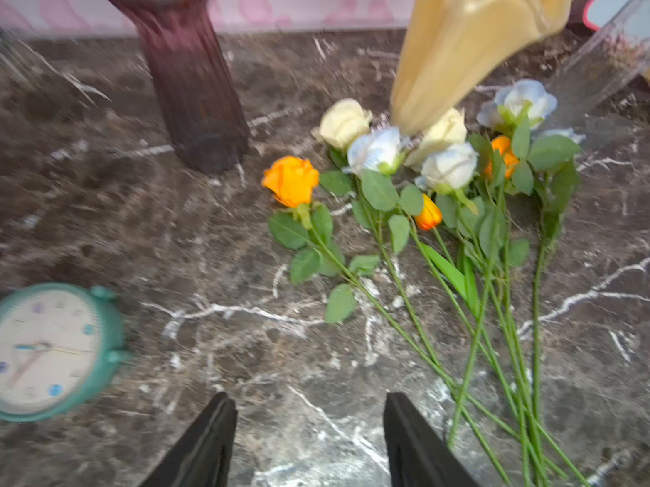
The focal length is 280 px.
One person says the clock is left of the purple vase in the camera view; another says right. Which word did the correct person use: left or right? -> left
If the wrist rolled 180 degrees so the camera is upside down, would the orange rose @ x=292, y=177 show up to the right or left of the clock? -> left
Which side edge of the frame is the purple vase closest to: right or left? -> left
